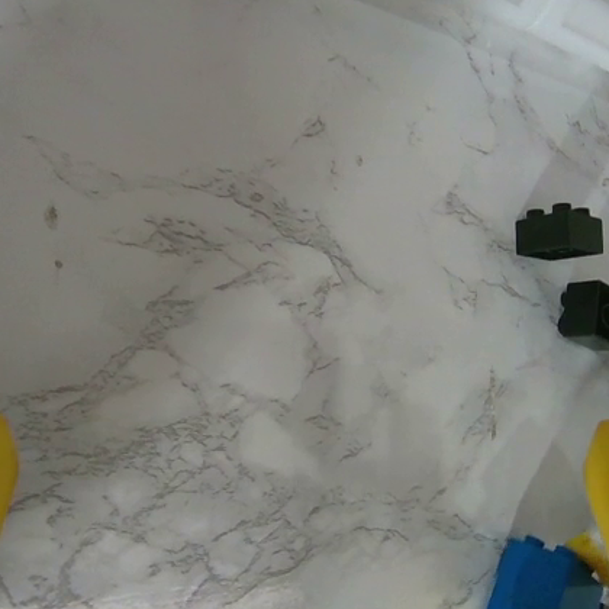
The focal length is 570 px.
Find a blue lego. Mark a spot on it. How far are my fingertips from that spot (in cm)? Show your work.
Where the fingertips would meet: at (299, 445), depth ≈ 9.5 cm
Blue lego: at (543, 583), depth ≈ 25.5 cm
Forward = object depth - fingertip depth = 25.5 - 9.5 = 16.0 cm
Right of the fingertips ≈ 11.2 cm
Down from the fingertips ≈ 11.3 cm
Total distance = sqrt(forward^2 + right^2 + down^2) = sqrt(16.0^2 + 11.2^2 + 11.3^2) = 22.6 cm
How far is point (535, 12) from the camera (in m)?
0.284
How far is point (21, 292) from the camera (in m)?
0.181
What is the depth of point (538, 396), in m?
0.305
